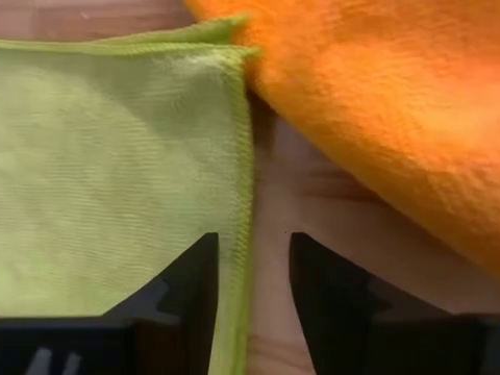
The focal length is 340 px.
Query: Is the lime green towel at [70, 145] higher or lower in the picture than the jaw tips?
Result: higher
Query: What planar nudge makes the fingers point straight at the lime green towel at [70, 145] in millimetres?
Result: left: 71 mm, up: 25 mm
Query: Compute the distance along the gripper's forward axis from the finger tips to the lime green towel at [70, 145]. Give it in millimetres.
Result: ~33 mm
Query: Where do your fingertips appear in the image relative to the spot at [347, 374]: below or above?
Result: above
